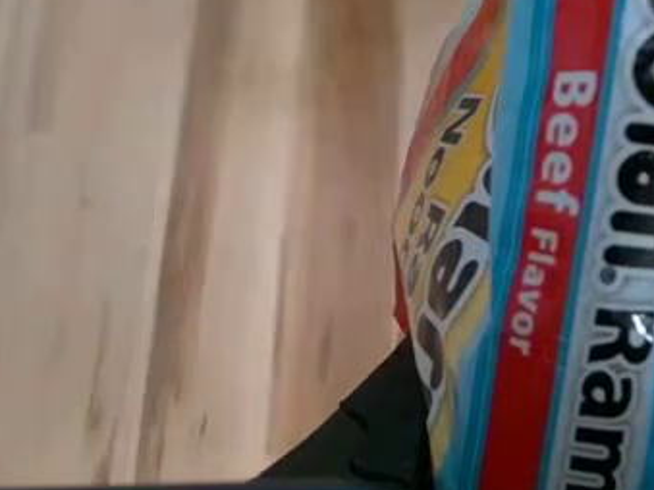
* **the surface at x=313, y=132 camera range:** 259 millimetres
* **the surface at x=261, y=290 camera distance:** 246 millimetres
* **camera range to the surface at x=101, y=411:** 239 millimetres
